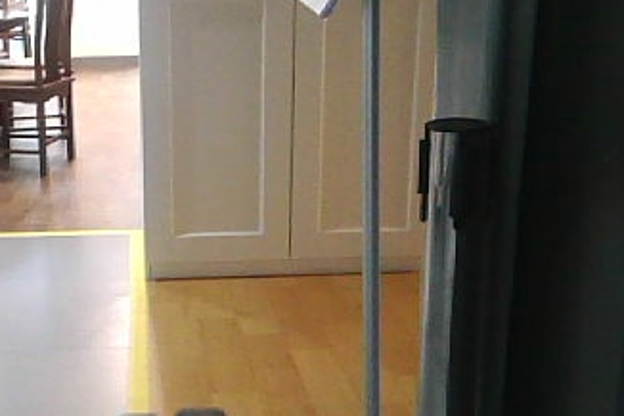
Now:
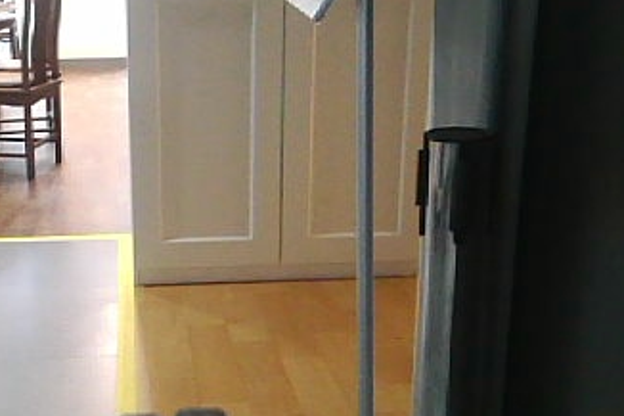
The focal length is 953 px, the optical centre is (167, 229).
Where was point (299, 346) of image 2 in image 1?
[307, 338]
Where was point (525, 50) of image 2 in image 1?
[524, 44]
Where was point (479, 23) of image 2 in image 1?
[480, 18]
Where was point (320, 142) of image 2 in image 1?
[329, 139]
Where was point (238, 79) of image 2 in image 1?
[248, 76]
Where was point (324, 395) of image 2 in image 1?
[332, 387]
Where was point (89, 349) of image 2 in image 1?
[100, 341]
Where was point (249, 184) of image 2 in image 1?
[259, 180]
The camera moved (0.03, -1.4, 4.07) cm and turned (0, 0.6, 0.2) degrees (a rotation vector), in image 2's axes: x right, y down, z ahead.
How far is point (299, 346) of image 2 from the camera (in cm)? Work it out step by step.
In image 1: (307, 338)
Lens distortion: small
Without the rotation = (307, 338) rotated by (0, -0.6, -0.2) degrees = (297, 337)
Disparity in y = 337 - 346 = -9 px, too small to triangulate
Depth by eye ≈ 250.7 cm
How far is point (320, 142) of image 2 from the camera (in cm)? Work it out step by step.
In image 1: (329, 139)
Lens distortion: small
Without the rotation = (329, 139) rotated by (0, -0.6, -0.2) degrees = (318, 139)
Disparity in y = 139 - 142 = -3 px, too small to triangulate
Depth by eye ≈ 283.6 cm
